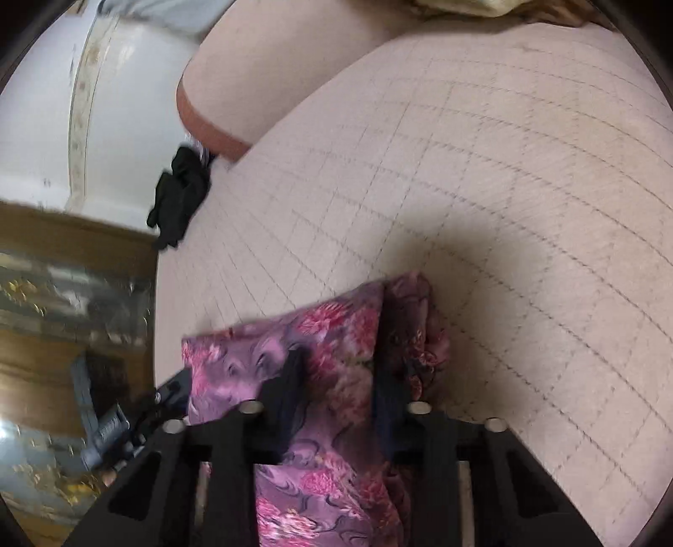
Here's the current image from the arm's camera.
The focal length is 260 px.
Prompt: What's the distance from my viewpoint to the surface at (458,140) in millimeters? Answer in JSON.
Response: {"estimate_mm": 146}

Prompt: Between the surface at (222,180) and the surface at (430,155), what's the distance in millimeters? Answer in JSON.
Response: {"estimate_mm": 440}

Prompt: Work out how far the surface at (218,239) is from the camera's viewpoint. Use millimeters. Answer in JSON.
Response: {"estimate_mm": 395}

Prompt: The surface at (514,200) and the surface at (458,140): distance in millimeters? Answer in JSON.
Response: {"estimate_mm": 63}

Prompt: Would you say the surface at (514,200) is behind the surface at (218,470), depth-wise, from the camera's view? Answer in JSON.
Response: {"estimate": true}

